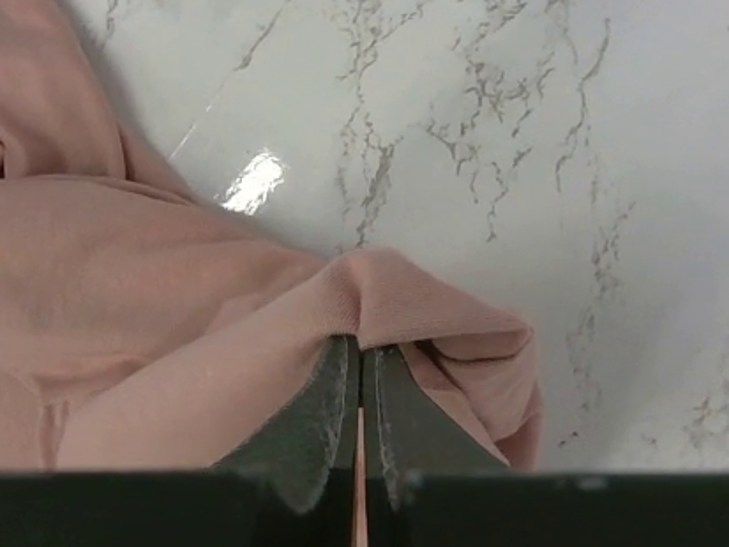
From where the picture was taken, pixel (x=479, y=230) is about 278 mm away.
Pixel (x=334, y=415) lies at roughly 97 mm from the camera.
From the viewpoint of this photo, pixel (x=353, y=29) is 284 mm away.
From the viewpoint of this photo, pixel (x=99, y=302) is 259 mm away.
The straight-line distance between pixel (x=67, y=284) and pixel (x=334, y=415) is 194 mm.
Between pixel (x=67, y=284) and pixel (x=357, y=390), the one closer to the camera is pixel (x=357, y=390).
